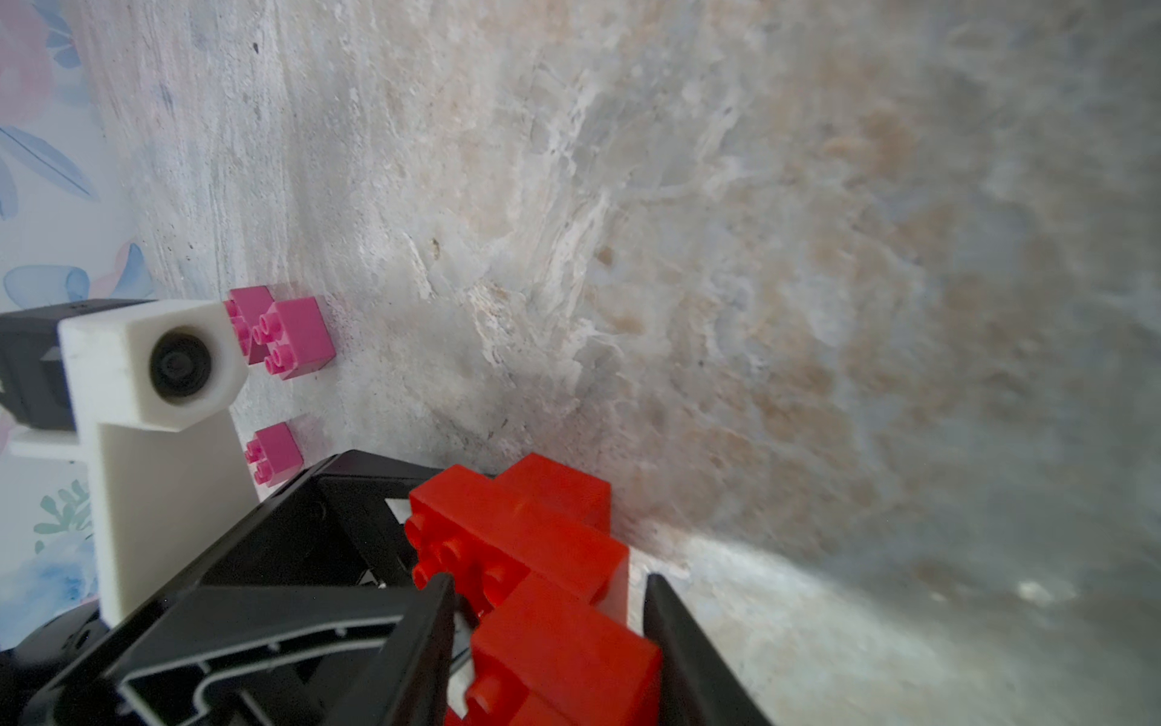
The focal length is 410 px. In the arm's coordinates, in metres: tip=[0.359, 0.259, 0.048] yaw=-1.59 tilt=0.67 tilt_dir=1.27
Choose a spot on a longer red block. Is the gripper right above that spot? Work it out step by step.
Longer red block: pixel (485, 535)
Going straight down, the gripper lands at: (628, 518)
Error right in the picture ≈ -0.016 m
Error up in the picture ≈ 0.013 m (as if seen from straight overhead; perspective puts the point's pixel below the landing spot)
Picture right, in the arm's axes = (cos(yaw), sin(yaw)) = (cos(-1.59), sin(-1.59)) = (-0.019, -1.000)
Picture up, in the arm's axes = (-sin(yaw), cos(yaw)) = (1.000, -0.019)
Move = error right · picture right + error up · picture up = -0.016 · (-0.019, -1.000) + 0.013 · (1.000, -0.019) = (0.013, 0.016) m
New position = tip + move = (0.359, 0.259) + (0.013, 0.016) = (0.372, 0.275) m
Length of the move = √(0.013² + 0.016²) = 0.021 m
Lined up (within 0.02 m)? 0.021 ≥ 0.02, so no
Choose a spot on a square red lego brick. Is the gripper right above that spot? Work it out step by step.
Square red lego brick: pixel (566, 667)
Going straight down, the gripper lands at: (628, 518)
Error right in the picture ≈ 0.016 m (as if seen from straight overhead; perspective puts the point's pixel left of the landing spot)
Error up in the picture ≈ 0.009 m (as if seen from straight overhead; perspective puts the point's pixel below the landing spot)
Picture right, in the arm's axes = (cos(yaw), sin(yaw)) = (cos(-1.59), sin(-1.59)) = (-0.019, -1.000)
Picture up, in the arm's axes = (-sin(yaw), cos(yaw)) = (1.000, -0.019)
Move = error right · picture right + error up · picture up = 0.016 · (-0.019, -1.000) + 0.009 · (1.000, -0.019) = (0.009, -0.016) m
New position = tip + move = (0.359, 0.259) + (0.009, -0.016) = (0.368, 0.243) m
Length of the move = √(0.009² + (-0.016)²) = 0.018 m
Lined up (within 0.02 m)? 0.018 < 0.02, so yes
